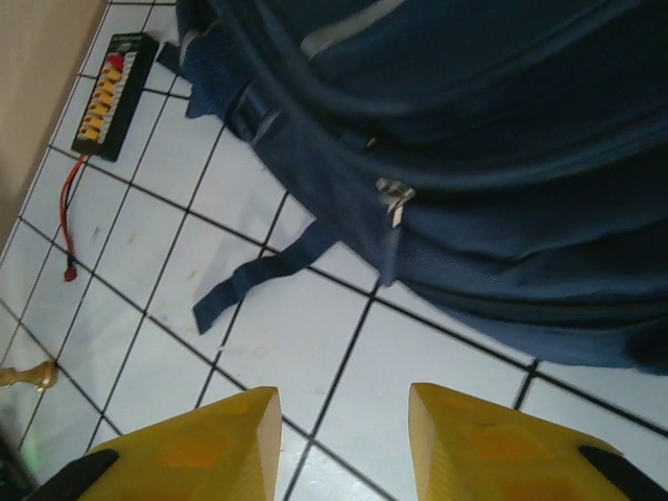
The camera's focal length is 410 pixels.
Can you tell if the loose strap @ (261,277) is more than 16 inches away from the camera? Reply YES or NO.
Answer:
NO.
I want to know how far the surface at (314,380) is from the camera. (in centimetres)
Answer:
Around 27.2 centimetres.
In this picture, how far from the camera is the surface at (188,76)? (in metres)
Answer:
Around 0.259 metres.
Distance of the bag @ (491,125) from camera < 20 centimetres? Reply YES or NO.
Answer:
YES.
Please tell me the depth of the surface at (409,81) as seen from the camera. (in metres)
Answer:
Around 0.133 metres.
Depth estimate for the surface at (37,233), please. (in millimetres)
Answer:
Around 499 millimetres.
